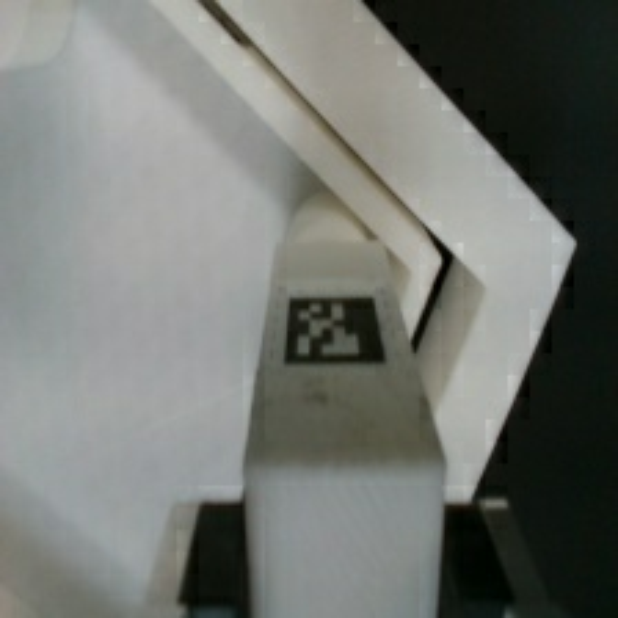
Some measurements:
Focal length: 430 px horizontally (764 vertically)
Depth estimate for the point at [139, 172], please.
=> Looking through the camera, the point at [139, 172] is about 6.2 in away.
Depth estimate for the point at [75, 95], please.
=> Looking through the camera, the point at [75, 95] is about 6.0 in away.
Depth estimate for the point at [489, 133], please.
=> Looking through the camera, the point at [489, 133] is about 6.1 in away.
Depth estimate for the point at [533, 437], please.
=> Looking through the camera, the point at [533, 437] is about 6.8 in away.
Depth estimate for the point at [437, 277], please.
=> Looking through the camera, the point at [437, 277] is about 5.7 in away.
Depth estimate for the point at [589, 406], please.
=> Looking through the camera, the point at [589, 406] is about 6.7 in away.
